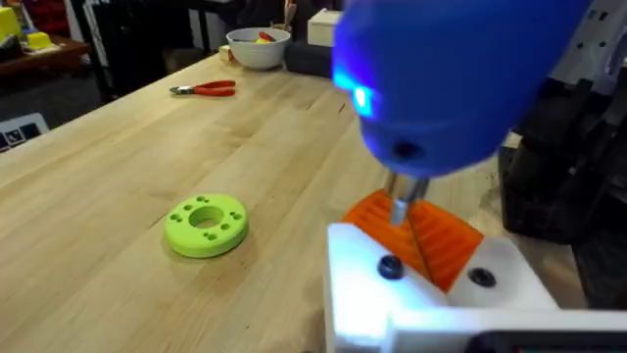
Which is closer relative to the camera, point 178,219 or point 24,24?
point 178,219

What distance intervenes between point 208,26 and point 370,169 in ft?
8.729

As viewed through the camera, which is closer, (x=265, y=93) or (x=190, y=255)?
(x=190, y=255)

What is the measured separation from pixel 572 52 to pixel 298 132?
37.8 cm

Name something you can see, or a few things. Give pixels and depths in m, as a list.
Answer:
- white bowl (259, 45): 0.797 m
- green disc (206, 226): 0.408 m
- table (147, 147): 0.554 m

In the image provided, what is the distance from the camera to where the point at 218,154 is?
541mm

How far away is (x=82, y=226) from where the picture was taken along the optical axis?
40.9 cm

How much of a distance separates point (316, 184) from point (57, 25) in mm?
3521

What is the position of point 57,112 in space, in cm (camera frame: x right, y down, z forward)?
(-189.6, -50.8, 266.8)

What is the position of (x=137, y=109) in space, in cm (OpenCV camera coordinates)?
(-32.4, -13.3, 66.9)

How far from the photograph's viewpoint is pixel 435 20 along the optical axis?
0.210ft

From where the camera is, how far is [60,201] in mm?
445

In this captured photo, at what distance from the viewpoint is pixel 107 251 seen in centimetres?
37.7

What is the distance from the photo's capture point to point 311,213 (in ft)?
1.424

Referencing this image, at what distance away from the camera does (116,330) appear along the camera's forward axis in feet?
0.998

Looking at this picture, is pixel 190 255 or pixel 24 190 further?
pixel 24 190

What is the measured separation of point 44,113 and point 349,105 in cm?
285.2

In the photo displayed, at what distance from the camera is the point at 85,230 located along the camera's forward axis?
0.403 metres
